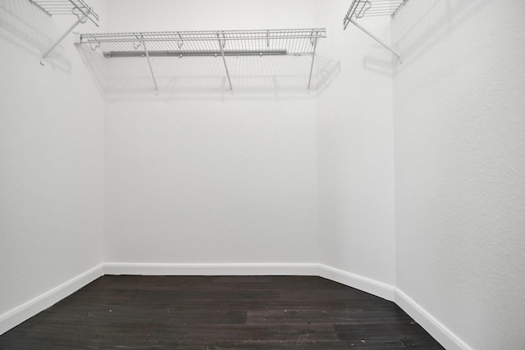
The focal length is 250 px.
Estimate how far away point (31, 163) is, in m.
1.202
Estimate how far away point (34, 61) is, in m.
1.225
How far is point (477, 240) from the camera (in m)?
0.909
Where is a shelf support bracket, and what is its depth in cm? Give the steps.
Position in the image: (225, 61)
Opposite edges: (217, 34), (232, 93)
Span in pixels = sqrt((232 - 217)^2 + (93 - 34)^2) = 61 px
True span: about 36.2 cm
Depth = focal length * true span / span in pixels = 250 * 36.2 / 61 = 148.4 cm
